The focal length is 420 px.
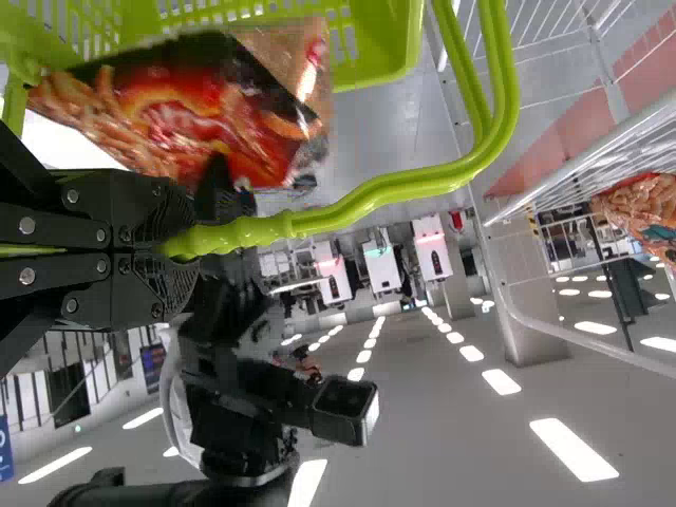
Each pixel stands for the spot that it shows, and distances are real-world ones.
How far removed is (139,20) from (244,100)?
0.586 feet

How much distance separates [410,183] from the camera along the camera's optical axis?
176mm

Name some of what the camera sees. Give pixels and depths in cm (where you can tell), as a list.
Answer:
- held bag (211, 116)
- basket wall (380, 48): 35.2 cm

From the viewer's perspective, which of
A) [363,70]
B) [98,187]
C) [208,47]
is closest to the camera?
[98,187]

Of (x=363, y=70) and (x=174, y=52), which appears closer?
(x=174, y=52)

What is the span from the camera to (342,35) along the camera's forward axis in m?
0.356

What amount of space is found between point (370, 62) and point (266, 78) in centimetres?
15.0

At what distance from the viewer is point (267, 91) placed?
242mm

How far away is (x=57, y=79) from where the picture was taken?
0.842 feet

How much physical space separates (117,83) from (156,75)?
0.089 feet

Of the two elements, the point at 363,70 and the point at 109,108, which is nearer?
the point at 109,108

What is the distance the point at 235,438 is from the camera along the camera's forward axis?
11.86 inches

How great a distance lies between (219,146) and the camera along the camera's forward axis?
0.264m

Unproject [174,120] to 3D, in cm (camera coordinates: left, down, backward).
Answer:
(9.9, -7.8, -25.2)

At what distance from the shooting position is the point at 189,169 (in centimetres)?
27.8

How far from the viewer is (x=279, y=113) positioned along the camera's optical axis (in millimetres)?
249

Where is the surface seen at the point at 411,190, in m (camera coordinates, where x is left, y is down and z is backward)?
(-0.032, -0.025, -0.177)
